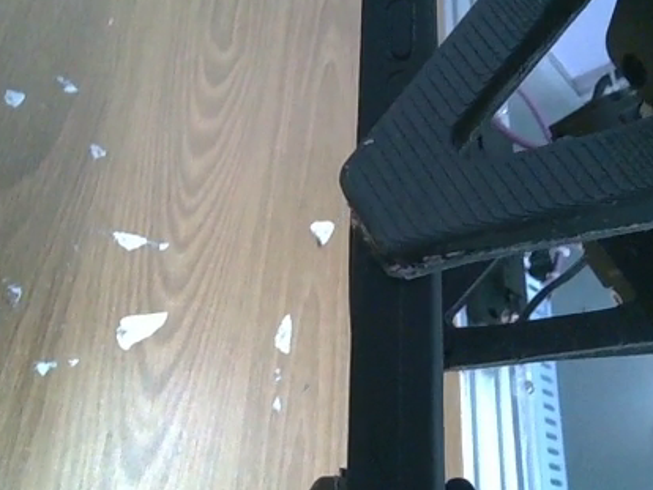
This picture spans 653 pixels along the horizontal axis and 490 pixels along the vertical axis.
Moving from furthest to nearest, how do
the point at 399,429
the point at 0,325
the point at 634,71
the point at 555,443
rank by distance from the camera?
the point at 555,443
the point at 0,325
the point at 634,71
the point at 399,429

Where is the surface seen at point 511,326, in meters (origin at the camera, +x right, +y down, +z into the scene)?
(0.047, 0.021, 0.154)

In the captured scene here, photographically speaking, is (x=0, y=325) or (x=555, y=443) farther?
(x=555, y=443)

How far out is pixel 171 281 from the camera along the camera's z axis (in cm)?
25.1

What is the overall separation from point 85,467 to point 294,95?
0.721ft

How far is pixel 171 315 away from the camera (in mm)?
246

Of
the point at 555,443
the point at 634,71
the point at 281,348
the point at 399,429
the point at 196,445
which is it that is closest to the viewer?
the point at 399,429

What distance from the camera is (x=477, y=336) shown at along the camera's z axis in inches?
6.06

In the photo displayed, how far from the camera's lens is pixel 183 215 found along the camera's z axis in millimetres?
267

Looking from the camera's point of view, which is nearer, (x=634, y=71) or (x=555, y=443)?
(x=634, y=71)

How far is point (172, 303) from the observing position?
24.8 cm

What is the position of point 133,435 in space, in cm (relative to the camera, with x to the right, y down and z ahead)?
(-6.7, 6.7, 21.8)

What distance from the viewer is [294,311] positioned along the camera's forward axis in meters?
0.293

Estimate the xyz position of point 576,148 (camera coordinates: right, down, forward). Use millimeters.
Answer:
(30, -12, 73)

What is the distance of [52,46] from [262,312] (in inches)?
5.20

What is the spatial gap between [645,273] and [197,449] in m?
0.169

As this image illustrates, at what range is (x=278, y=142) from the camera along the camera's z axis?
1.068 feet

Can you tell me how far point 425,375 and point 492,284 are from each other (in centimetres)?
36.0

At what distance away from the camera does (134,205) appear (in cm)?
25.2

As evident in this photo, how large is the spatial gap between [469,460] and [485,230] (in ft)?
1.035

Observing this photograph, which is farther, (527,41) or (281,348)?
(281,348)

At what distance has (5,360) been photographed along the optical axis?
199mm

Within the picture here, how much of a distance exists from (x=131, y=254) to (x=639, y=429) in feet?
1.727
